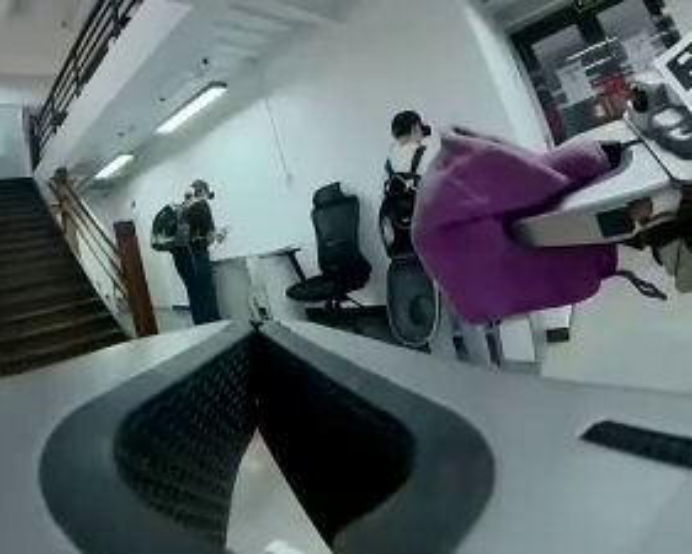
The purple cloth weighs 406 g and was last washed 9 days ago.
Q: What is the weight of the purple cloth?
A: The purple cloth weighs 406 g.
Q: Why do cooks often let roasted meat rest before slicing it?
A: Resting helps the meat hold on to more of its juices when it is cut.
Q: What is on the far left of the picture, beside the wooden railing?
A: It is a staircase with dark steps.
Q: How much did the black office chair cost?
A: The photo doesn't show a price, so I can't tell what the chair cost.
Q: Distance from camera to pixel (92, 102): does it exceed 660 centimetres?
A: no
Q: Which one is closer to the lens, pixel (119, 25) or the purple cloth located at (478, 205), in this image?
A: the purple cloth located at (478, 205)
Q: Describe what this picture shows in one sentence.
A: A wide-angle view of a white-walled indoor space shows two people wearing backpacks, an office chair, a staircase on the left, and a purple cloth held in a gripper on the right, with dark gripper parts in the foreground.
